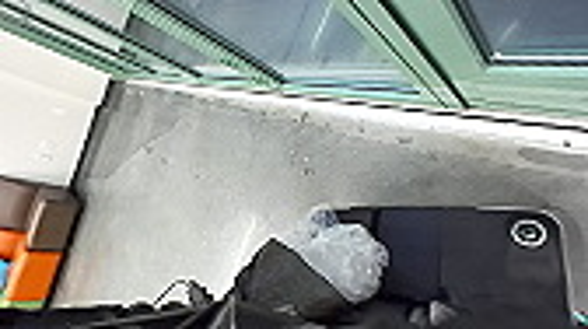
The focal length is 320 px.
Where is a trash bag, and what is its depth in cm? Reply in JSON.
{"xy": [334, 246], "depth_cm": 71.9}
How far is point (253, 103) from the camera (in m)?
1.885
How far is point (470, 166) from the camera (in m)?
0.998
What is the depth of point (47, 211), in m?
3.174
